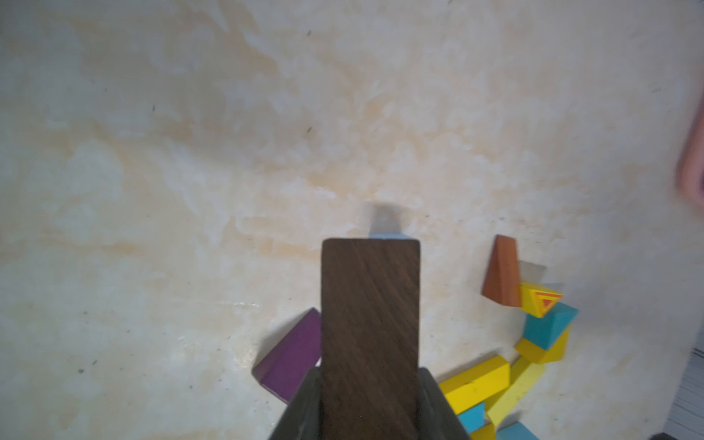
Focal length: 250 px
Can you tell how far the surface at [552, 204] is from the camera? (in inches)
10.3 in.

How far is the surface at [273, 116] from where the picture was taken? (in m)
0.168 m.

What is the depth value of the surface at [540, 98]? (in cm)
23.7 cm.

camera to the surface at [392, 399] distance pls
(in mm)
70 mm.

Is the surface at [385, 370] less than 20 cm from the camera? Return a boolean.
True

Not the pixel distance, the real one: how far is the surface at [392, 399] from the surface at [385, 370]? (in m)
0.008 m.

